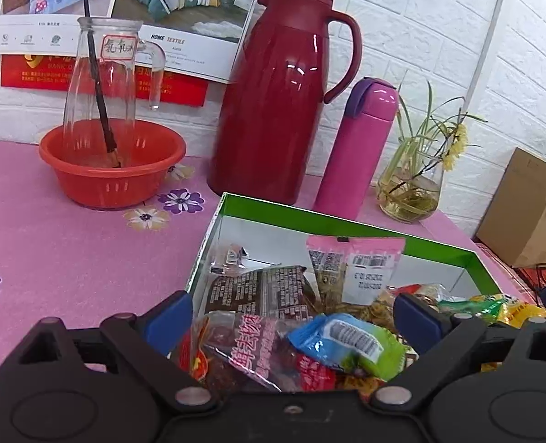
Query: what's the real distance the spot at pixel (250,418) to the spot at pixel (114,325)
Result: My estimate is 5.4 centimetres.
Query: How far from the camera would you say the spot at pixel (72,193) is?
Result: The camera is 33.1 centimetres from the spot at pixel (72,193).
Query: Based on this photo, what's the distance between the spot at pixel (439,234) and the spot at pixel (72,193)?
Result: I get 52.5 centimetres.
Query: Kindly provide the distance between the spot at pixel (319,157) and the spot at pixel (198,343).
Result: Roughly 45.8 centimetres in a straight line.
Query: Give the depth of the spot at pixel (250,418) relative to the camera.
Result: Maybe 5.4 centimetres.
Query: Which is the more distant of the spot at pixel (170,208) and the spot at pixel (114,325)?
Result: My answer is the spot at pixel (170,208).
